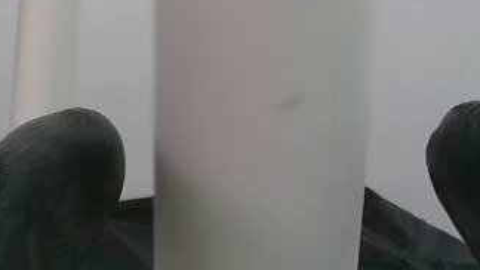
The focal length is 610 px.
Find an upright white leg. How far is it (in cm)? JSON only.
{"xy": [267, 45], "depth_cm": 8.5}
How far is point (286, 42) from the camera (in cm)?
8.5
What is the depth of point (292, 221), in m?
0.090
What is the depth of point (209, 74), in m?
0.089
